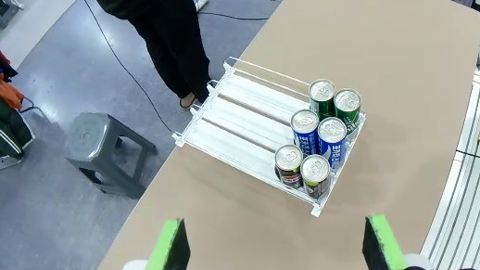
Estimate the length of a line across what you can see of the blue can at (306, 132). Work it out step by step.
Actual size ≈ 4.2 cm
Edge pixels: (294, 132), (317, 132)
Size in pixels = 317 − 294 = 23 px
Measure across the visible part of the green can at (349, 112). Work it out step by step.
Actual size ≈ 4.4 cm
Edge pixels: (335, 112), (359, 112)
Size in pixels = 359 − 335 = 24 px
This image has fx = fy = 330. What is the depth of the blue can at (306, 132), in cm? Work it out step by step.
Distance = focal length × actual size ÷ size in pixels = 330 × 4.2 ÷ 23 = 60.3 cm
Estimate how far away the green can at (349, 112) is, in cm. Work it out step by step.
Distance = focal length × actual size ÷ size in pixels = 330 × 4.4 ÷ 24 = 60.5 cm
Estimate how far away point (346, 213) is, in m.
0.648
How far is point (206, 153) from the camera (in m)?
0.758
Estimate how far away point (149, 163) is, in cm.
179.2
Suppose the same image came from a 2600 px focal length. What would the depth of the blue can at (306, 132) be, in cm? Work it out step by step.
Distance = focal length × actual size ÷ size in pixels = 2600 × 4.2 ÷ 23 = 474.8 cm
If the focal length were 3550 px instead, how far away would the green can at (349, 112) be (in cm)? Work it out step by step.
Distance = focal length × actual size ÷ size in pixels = 3550 × 4.4 ÷ 24 = 650.8 cm
